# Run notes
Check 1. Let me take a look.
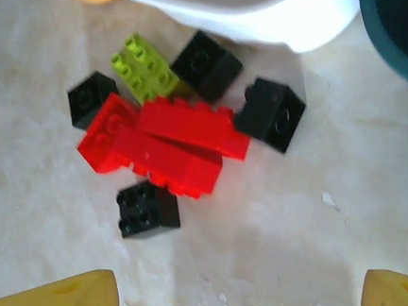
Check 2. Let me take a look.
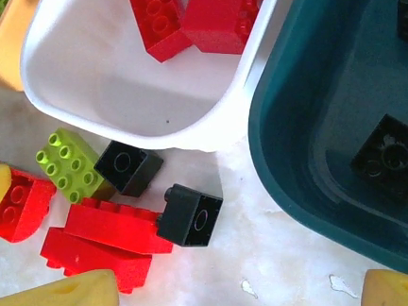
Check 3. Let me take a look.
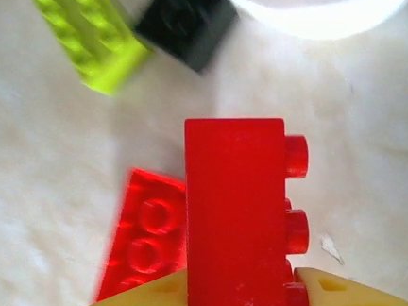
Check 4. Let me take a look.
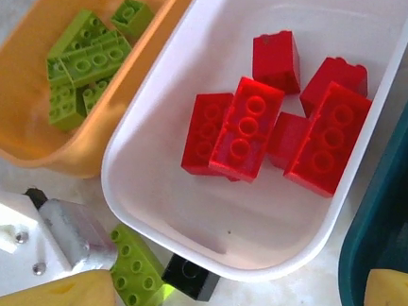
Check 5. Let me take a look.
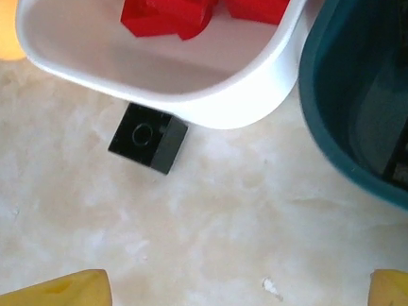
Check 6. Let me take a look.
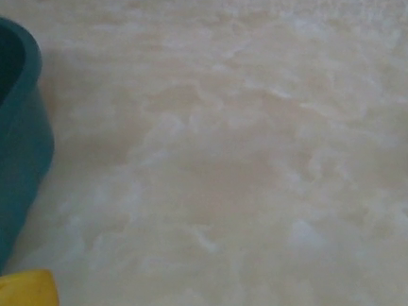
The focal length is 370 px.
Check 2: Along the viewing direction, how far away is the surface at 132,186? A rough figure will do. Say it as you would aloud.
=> Two hundred forty-five millimetres
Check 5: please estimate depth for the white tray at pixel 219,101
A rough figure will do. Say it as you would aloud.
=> One hundred fifty-seven millimetres
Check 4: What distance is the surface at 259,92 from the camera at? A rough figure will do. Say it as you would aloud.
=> Two hundred fifty-one millimetres
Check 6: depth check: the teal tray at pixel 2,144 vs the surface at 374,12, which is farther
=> The surface at 374,12
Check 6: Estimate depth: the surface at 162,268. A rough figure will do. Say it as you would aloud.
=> One hundred seventy-four millimetres
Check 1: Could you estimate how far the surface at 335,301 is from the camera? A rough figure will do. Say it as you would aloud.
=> One hundred seventy-six millimetres
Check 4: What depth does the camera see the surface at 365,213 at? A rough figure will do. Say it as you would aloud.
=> One hundred seventy-eight millimetres
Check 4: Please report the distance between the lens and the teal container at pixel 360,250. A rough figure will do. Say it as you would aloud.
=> One hundred eighty-seven millimetres
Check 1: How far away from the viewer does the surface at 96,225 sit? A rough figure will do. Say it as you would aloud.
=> Two hundred seventy-five millimetres
